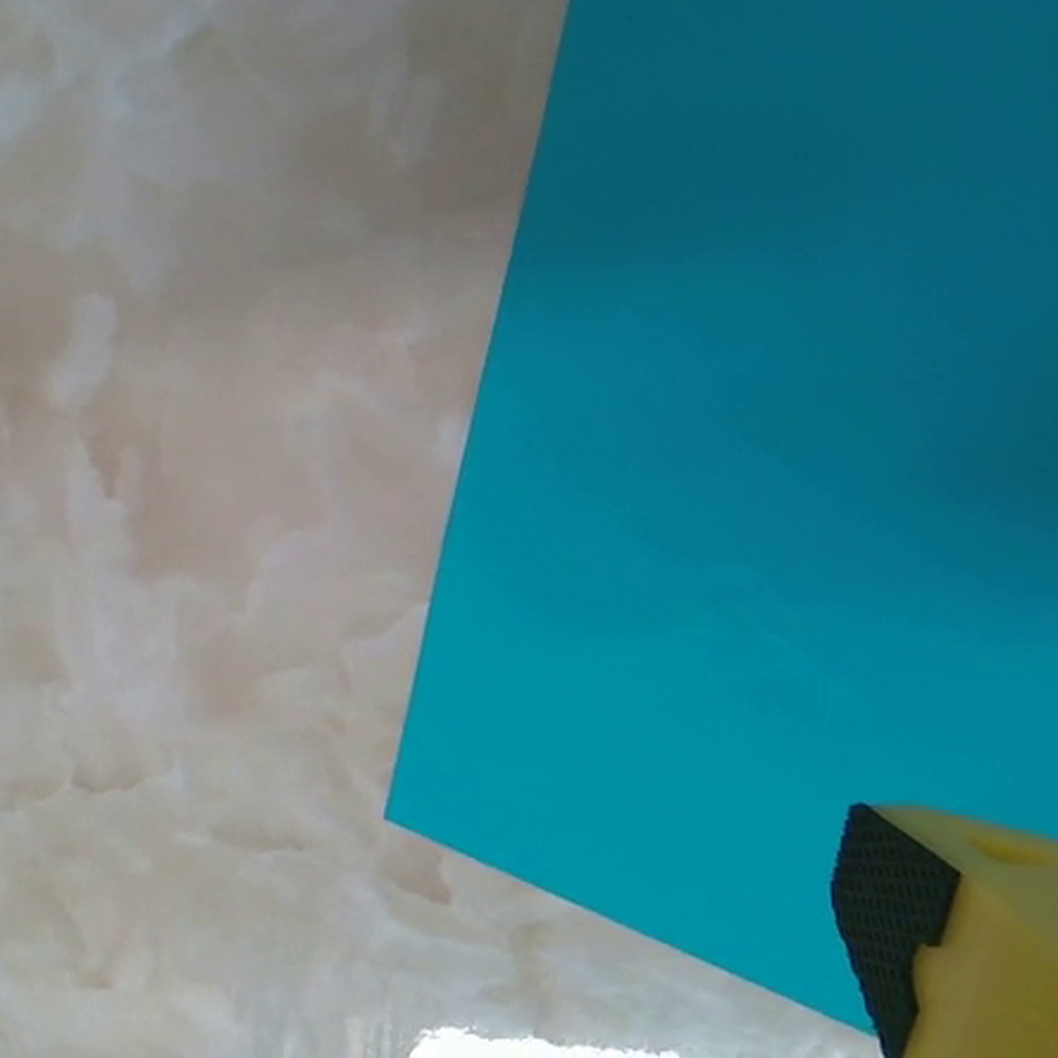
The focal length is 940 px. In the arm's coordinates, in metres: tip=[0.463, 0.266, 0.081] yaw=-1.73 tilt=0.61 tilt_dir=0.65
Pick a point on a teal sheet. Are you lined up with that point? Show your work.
Teal sheet: pixel (808, 534)
Going straight down, the gripper lands at: (589, 695)
Gap right in the picture ≈ 0.033 m
Gap up in the picture ≈ 0.028 m
Picture right, in the arm's axes = (cos(yaw), sin(yaw)) = (cos(-1.73), sin(-1.73)) = (-0.159, -0.987)
Picture up, in the arm's axes = (-sin(yaw), cos(yaw)) = (0.987, -0.159)
Move = gap right · picture right + gap up · picture up = 0.033 · (-0.159, -0.987) + 0.028 · (0.987, -0.159) = (0.022, -0.037) m
Goal = tip + move = (0.463, 0.266) + (0.022, -0.037) = (0.485, 0.229) m
Distance to move = √(0.022² + (-0.037)²) = 0.043 m
Lined up (within 0.02 m)? 0.043 ≥ 0.02, so no
